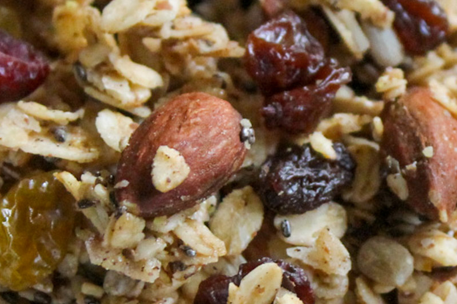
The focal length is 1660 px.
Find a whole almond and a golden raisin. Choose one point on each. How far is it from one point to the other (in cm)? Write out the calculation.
Whole almond: pixel (178, 145), depth ~ 22.7 cm
Golden raisin: pixel (31, 231), depth ~ 23.0 cm
Gap across the image ~ 2.4 cm
Depth gap = 23.0 - 22.7 = 0.3 cm
Distance = sqrt(gap across the image**2 + depth gap**2) = sqrt(2.4**2 + 0.3**2) = 2.4 cm
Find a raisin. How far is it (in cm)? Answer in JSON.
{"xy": [220, 288], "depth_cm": 23.0}
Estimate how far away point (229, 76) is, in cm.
25.3
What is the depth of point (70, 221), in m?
0.234
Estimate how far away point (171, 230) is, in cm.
22.8
